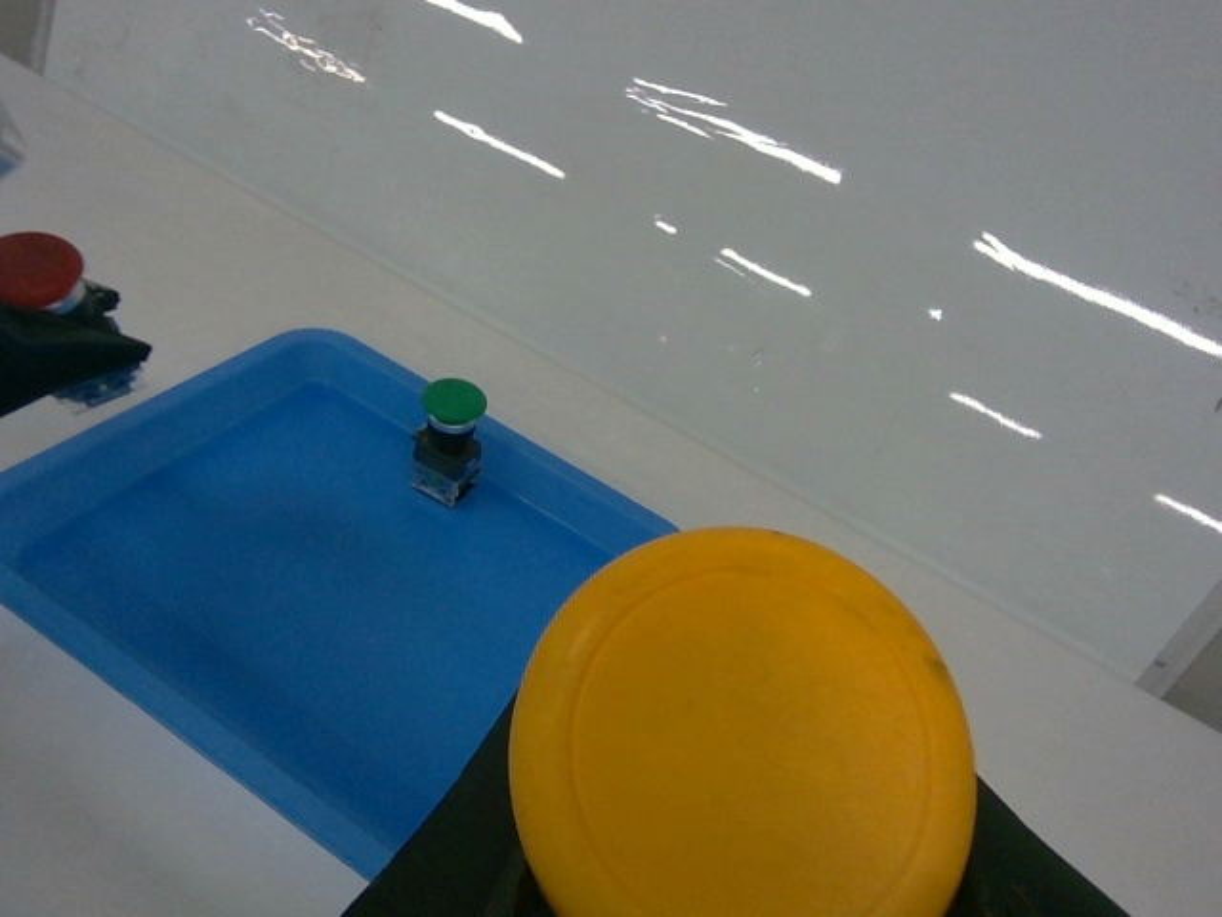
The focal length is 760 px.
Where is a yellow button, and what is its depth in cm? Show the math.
Pixel: (745, 736)
Edge pixels: (512, 722), (967, 722)
Apparent size = 967 - 512 = 455 px
Actual size ≈ 3.9 cm
Distance = focal length × actual size / apparent size = 760 × 3.9 / 455 = 6.5 cm
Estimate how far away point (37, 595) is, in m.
0.345
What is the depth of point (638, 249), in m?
0.601
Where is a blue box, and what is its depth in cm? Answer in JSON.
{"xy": [210, 575], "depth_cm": 40.5}
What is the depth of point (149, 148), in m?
0.709
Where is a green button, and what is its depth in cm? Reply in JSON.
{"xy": [453, 428], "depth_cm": 44.0}
